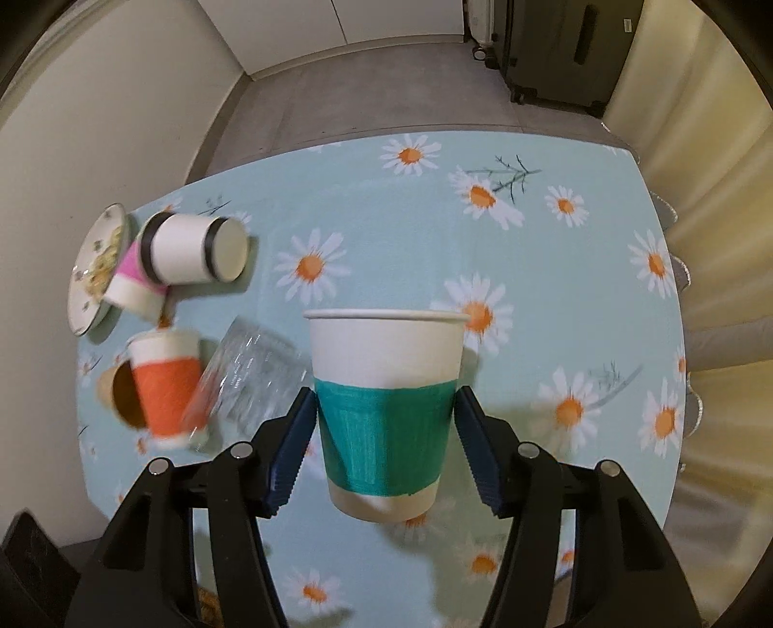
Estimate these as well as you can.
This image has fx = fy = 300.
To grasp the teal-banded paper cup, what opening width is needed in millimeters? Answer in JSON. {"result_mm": 52}
